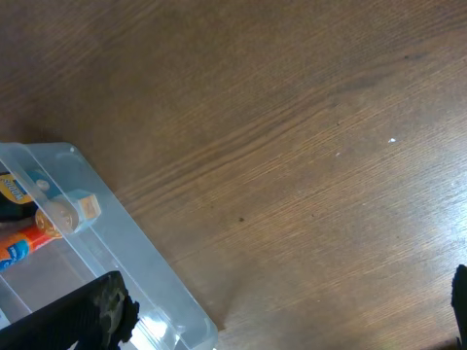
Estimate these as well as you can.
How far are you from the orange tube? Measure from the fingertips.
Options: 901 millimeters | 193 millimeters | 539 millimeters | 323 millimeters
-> 323 millimeters
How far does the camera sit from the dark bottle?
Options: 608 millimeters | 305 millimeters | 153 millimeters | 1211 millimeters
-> 305 millimeters
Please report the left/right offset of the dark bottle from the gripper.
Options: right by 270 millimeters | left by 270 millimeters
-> left by 270 millimeters
